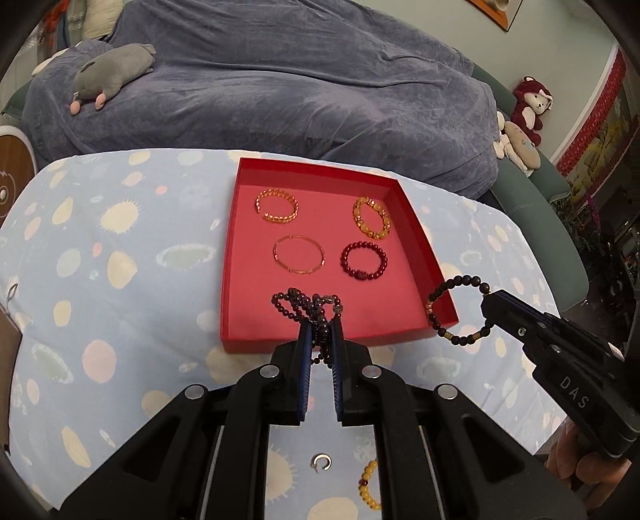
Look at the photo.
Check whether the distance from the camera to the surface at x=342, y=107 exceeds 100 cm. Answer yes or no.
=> No
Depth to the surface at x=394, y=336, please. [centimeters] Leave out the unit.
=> 22.5
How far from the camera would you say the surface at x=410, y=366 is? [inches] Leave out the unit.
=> 9.7
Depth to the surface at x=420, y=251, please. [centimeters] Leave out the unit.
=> 30.9
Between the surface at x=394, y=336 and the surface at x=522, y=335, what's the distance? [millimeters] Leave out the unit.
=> 133
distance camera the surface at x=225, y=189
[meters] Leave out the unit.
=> 0.322
